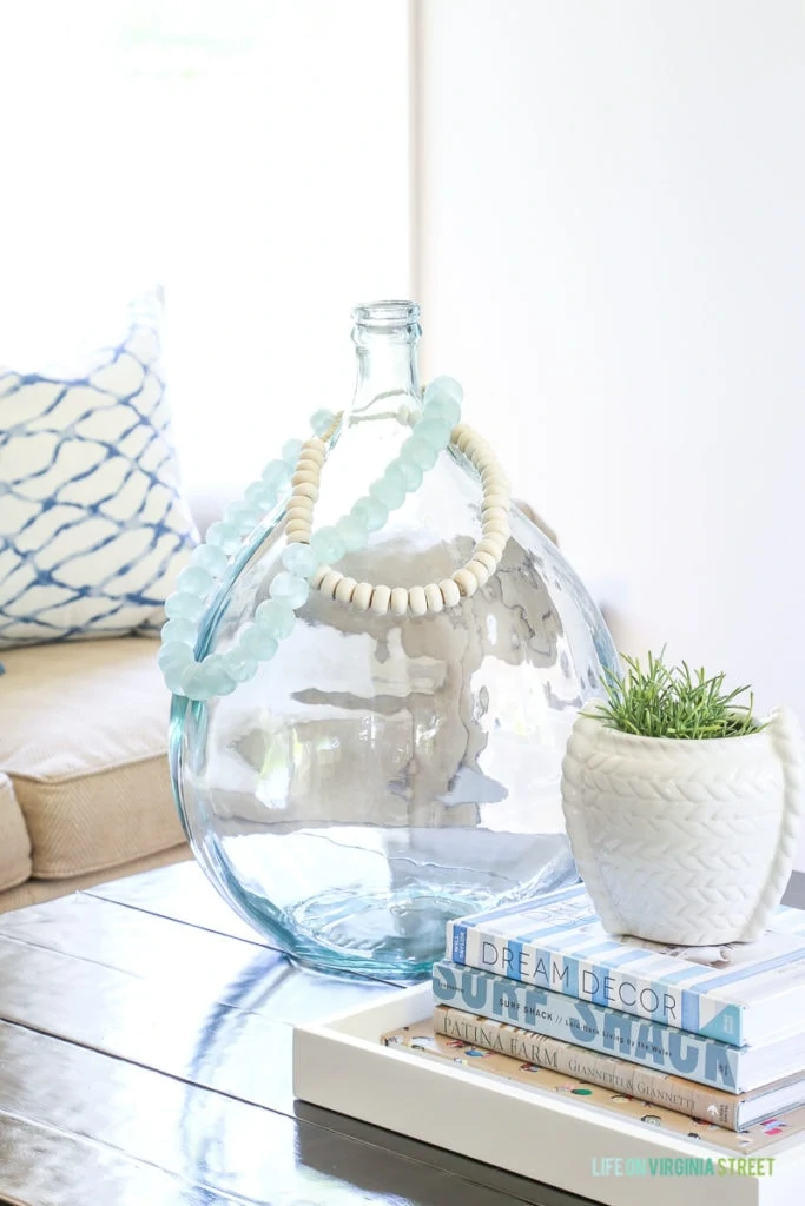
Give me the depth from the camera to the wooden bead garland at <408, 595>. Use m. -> 1.94 m
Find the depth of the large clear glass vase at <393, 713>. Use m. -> 1.95 m
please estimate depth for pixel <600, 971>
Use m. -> 1.76 m
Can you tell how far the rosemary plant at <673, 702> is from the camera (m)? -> 1.82 m
